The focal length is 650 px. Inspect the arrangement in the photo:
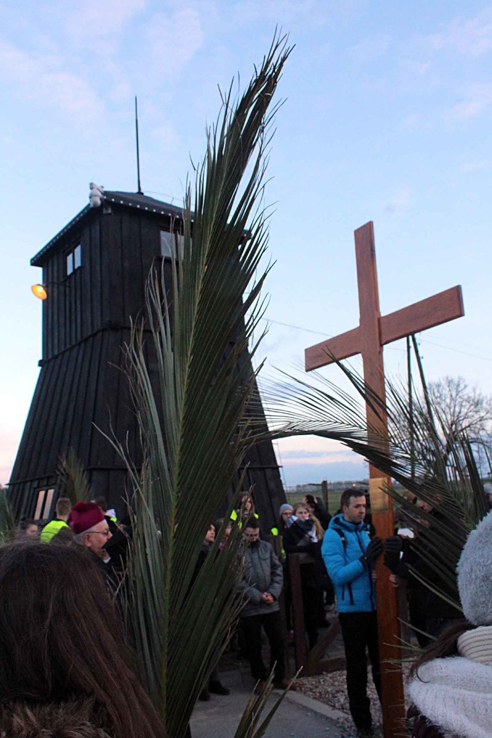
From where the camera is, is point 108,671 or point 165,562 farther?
point 165,562

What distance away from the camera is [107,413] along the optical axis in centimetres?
1180

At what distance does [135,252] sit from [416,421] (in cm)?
1105

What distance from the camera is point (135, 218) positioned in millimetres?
13594

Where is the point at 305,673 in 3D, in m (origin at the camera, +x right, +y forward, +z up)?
(0.61, 6.68, -3.12)

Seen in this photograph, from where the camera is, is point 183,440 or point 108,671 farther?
point 183,440

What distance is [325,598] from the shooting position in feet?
36.1

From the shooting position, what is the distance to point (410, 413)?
9.98 feet

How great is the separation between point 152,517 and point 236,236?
0.86m

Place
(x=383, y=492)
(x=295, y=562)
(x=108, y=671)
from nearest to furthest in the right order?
(x=108, y=671), (x=383, y=492), (x=295, y=562)

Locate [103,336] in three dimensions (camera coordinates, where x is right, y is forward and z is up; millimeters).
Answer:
(-2813, 12852, 645)

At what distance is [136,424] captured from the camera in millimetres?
12297

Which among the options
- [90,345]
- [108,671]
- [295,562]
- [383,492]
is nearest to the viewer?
[108,671]

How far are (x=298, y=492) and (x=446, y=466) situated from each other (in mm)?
15341

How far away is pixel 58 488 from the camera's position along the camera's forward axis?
1234 cm

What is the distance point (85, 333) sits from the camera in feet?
44.3

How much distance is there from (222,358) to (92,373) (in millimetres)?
11244

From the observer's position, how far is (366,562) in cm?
462

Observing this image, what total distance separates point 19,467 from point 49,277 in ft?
14.7

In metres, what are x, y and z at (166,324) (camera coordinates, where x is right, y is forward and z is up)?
(-0.25, 2.04, 0.14)

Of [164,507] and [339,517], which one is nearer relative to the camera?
[164,507]

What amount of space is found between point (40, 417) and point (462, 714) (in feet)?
47.2

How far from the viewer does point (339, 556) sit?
4961mm
